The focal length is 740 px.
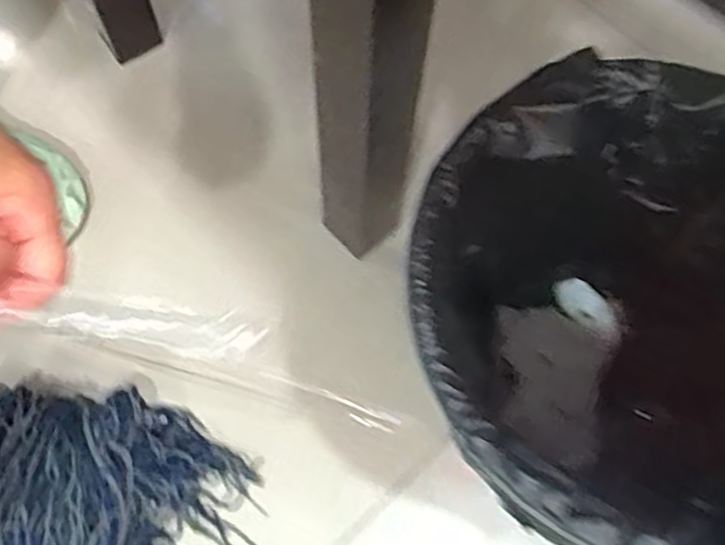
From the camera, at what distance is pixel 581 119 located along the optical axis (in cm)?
42.8

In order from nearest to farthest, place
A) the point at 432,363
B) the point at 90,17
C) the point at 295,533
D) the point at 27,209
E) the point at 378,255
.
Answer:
the point at 27,209
the point at 432,363
the point at 295,533
the point at 378,255
the point at 90,17

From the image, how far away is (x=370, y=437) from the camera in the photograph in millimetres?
614

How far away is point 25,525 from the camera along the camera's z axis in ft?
1.72

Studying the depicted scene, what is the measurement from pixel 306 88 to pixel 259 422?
0.33 m

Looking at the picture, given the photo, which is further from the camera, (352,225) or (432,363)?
(352,225)

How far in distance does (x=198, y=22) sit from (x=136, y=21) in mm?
84

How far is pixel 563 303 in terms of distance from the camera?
617 mm

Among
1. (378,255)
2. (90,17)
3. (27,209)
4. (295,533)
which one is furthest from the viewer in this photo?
(90,17)

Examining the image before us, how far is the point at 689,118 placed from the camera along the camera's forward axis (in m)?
0.43

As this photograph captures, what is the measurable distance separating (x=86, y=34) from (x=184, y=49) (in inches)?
4.11

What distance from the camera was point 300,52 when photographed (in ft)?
2.41

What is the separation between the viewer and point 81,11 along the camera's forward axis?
29.43 inches

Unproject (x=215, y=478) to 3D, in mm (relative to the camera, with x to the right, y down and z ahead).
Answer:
(-115, 159, 595)

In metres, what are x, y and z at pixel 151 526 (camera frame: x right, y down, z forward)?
(-0.159, 0.189, 0.578)

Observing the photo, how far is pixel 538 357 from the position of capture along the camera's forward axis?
59.6cm

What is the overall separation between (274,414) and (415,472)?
12.1 centimetres

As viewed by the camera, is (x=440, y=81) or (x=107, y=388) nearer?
(x=107, y=388)

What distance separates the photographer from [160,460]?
577 millimetres

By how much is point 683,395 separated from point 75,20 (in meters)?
0.66

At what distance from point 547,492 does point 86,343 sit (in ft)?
1.43

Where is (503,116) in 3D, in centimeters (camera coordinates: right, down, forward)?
(7.8, -8.6, 40.4)
